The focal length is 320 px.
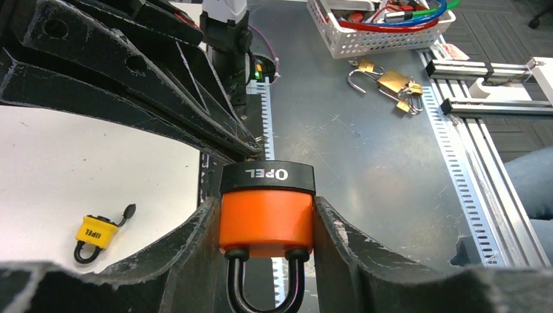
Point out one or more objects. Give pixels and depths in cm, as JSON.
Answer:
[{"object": "yellow padlock", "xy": [95, 233], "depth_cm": 44.9}, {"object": "orange padlock", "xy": [267, 218], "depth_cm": 11.2}]

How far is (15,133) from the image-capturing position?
0.538m

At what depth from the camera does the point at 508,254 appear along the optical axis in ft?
1.796

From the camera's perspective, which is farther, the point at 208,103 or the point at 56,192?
the point at 56,192

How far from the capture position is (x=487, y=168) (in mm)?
635

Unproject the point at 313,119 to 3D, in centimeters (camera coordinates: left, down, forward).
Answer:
(-7.3, -7.2, 63.4)

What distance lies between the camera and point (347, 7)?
2.519ft

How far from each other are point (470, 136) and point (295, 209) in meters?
0.665

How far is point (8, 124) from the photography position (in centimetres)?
54.5

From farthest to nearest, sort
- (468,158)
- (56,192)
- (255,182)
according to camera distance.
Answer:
1. (468,158)
2. (56,192)
3. (255,182)

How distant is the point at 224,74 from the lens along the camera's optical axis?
63.1cm

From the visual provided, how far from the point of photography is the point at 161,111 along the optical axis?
16.0cm

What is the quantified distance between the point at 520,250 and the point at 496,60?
6.419 feet

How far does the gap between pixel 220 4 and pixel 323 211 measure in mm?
481

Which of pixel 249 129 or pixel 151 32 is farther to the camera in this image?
pixel 249 129

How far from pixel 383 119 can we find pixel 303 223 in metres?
0.570

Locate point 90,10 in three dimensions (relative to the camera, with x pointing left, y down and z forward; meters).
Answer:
(0.078, -0.062, 0.133)

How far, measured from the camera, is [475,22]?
7.350 ft
